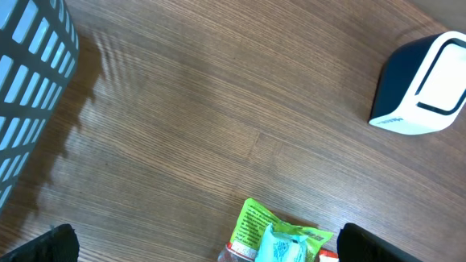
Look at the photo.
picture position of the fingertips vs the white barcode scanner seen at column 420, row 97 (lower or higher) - lower
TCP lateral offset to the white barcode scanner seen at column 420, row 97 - 263 mm to the right
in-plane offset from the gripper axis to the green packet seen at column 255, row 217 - 59 mm to the right, 158 mm down
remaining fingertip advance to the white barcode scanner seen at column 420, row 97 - 247 mm
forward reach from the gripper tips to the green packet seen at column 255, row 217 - 190 mm
